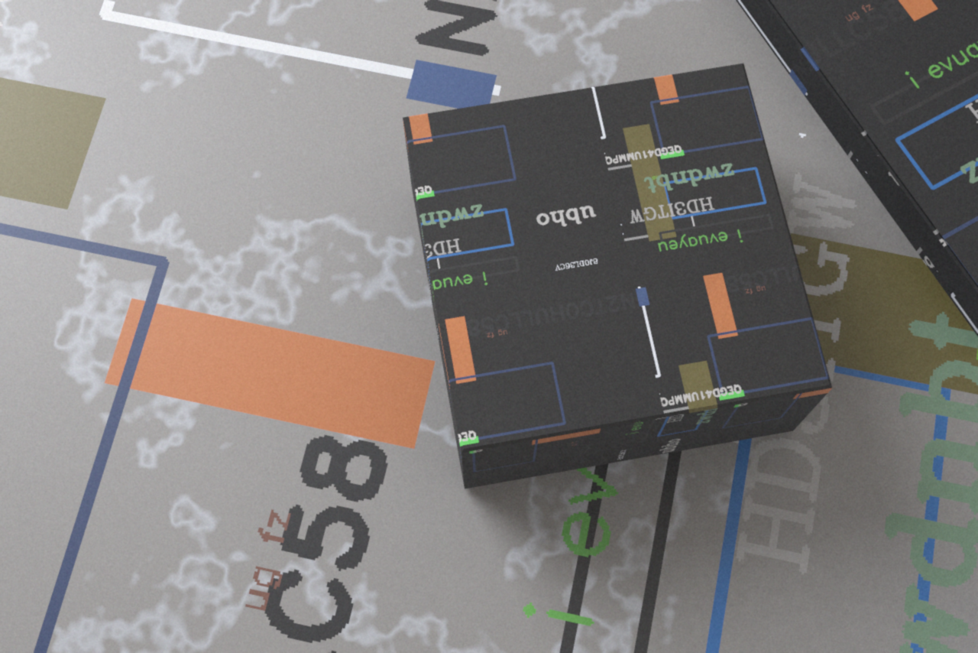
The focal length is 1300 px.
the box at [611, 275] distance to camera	35.4 centimeters
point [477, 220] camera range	36.0 centimeters
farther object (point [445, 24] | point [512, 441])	point [445, 24]
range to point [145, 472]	38.6 centimeters
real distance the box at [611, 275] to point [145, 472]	15.0 centimeters
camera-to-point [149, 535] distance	38.0 centimeters
